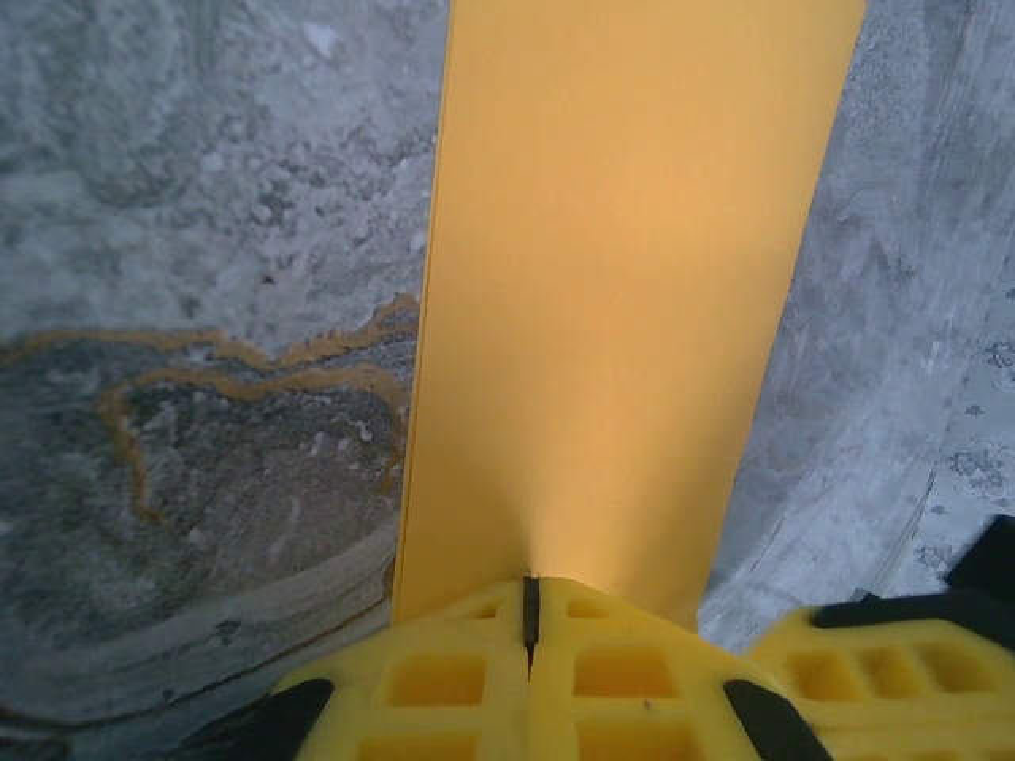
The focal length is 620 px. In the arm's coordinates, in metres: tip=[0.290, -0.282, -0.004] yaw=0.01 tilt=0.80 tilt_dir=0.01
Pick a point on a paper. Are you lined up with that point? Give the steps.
Paper: pixel (620, 287)
Where the gripper would land if lowered vertically: (514, 608)
Gap right in the picture ≈ 0.021 m
Gap up in the picture ≈ 0.046 m
Picture right, in the arm's axes = (cos(yaw), sin(yaw)) = (cos(0.01), sin(0.01)) = (1.000, 0.010)
Picture up, in the arm's axes = (-sin(yaw), cos(yaw)) = (-0.010, 1.000)
Move = gap right · picture right + gap up · picture up = 0.021 · (1.000, 0.010) + 0.046 · (-0.010, 1.000) = (0.021, 0.046) m
New position = tip + move = (0.290, -0.282) + (0.021, 0.046) = (0.311, -0.236) m
Length of the move = √(0.021² + 0.046²) = 0.051 m
Lined up (within 0.02 m)? 0.051 ≥ 0.02, so no
